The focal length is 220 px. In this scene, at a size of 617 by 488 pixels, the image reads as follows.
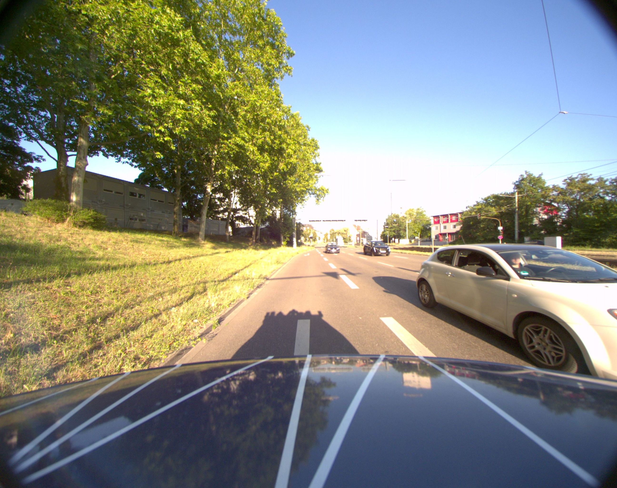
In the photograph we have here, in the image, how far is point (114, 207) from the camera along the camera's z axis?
2406 centimetres

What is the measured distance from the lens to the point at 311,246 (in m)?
50.9

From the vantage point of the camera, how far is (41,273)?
5518mm

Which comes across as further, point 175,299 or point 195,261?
point 195,261

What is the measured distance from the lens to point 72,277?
18.9 ft

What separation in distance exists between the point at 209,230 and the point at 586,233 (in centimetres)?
5867

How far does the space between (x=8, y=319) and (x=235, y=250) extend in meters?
18.4

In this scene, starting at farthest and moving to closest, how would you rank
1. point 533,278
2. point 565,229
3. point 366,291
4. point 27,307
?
point 565,229, point 366,291, point 27,307, point 533,278

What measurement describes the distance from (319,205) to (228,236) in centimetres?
1716

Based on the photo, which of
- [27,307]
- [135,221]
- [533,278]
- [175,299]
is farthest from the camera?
[135,221]

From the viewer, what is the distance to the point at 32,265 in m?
5.69

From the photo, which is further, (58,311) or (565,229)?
(565,229)

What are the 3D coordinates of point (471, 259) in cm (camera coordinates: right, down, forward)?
(293, 24, 393)

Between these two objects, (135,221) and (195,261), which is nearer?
(195,261)

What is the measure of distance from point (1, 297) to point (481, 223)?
6453 centimetres

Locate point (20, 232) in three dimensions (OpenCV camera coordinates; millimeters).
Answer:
(-10590, -521, 7930)

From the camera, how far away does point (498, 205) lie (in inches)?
1958

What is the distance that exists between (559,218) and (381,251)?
1599 inches

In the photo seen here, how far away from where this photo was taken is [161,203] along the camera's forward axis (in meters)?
29.1

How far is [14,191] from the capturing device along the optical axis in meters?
18.9

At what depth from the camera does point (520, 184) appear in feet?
148

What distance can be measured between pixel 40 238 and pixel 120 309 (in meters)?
6.50

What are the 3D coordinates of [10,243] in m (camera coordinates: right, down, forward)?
(-9.25, -0.09, 6.69)
